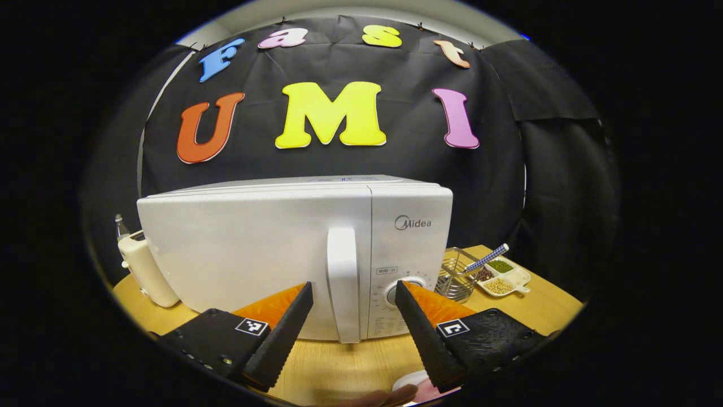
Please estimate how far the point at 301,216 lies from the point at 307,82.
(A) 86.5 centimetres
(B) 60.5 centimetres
B
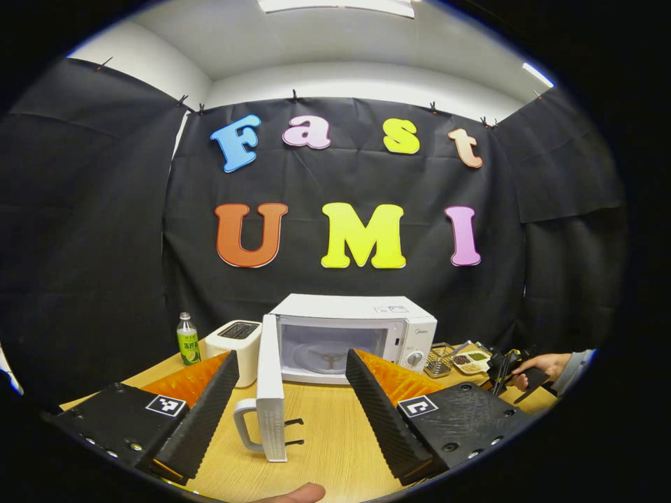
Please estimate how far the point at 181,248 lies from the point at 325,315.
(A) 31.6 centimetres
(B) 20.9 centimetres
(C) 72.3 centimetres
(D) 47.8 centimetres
C
